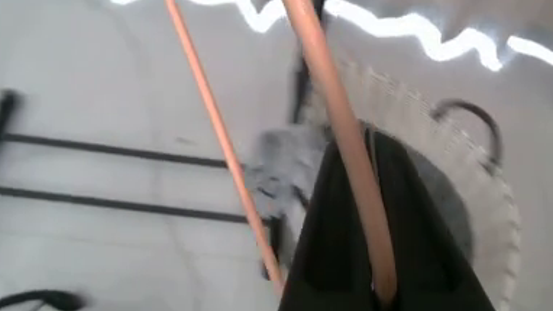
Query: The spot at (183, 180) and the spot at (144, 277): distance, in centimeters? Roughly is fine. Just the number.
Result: 26
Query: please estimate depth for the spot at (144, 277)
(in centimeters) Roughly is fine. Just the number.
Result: 111
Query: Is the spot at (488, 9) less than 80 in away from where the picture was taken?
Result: yes
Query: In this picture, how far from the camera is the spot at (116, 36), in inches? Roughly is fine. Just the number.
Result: 56
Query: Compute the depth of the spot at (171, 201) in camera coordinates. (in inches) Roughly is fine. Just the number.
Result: 47
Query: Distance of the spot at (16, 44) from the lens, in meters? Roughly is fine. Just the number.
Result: 1.37
